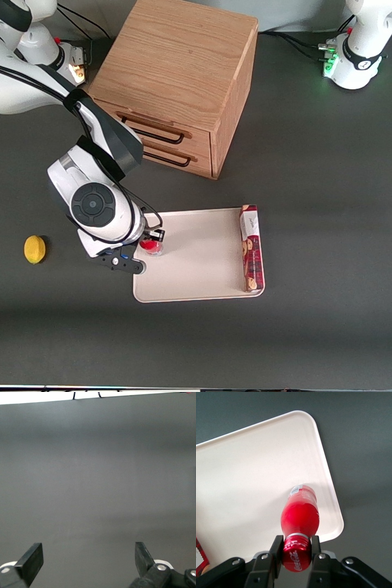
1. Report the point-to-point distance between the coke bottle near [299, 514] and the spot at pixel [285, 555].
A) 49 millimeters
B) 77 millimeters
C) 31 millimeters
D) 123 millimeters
A
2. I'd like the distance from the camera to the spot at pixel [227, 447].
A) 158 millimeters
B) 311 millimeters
B
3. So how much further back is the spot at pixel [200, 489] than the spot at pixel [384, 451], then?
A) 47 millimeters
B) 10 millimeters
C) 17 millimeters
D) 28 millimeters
A
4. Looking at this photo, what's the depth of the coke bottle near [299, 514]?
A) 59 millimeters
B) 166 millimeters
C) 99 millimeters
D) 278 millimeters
B
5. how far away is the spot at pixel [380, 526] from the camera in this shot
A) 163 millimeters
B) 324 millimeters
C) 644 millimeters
B
